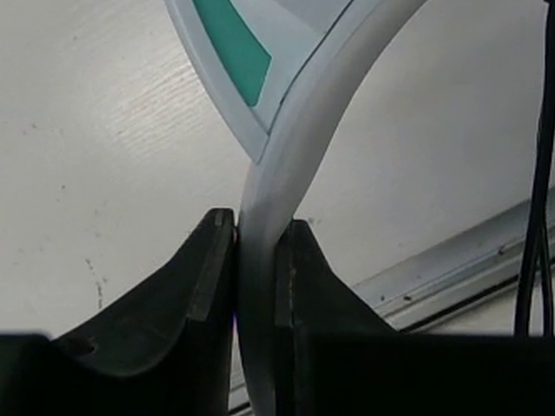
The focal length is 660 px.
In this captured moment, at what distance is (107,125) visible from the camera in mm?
372

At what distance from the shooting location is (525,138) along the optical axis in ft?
1.102

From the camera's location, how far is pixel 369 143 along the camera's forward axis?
0.350 meters

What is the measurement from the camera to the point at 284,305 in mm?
93

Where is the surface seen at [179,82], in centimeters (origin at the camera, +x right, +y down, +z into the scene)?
(-5.4, -7.0, 35.7)

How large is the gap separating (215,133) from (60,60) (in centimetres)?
9.8

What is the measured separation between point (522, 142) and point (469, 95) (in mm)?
37

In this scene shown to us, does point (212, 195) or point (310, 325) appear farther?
point (212, 195)

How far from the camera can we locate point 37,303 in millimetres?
414

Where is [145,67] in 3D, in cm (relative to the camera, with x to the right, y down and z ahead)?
(-7.3, -7.8, 35.8)

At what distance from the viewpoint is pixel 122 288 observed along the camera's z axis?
1.315ft

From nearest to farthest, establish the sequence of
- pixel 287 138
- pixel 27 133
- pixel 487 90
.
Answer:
pixel 287 138 < pixel 487 90 < pixel 27 133

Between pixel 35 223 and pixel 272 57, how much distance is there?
315 mm

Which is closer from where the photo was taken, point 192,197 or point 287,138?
point 287,138

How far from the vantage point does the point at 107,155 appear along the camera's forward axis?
377mm

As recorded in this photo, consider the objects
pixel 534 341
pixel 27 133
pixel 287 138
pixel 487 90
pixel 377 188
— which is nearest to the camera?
pixel 534 341

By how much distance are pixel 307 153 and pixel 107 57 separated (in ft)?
0.873

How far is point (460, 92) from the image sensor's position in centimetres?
33.4

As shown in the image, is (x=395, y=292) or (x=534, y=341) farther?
(x=395, y=292)

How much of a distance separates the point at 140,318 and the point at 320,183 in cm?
27.8

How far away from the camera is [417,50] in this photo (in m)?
0.332

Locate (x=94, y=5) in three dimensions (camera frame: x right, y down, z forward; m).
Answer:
(-0.101, -0.111, 0.353)

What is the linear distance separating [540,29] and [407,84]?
71mm
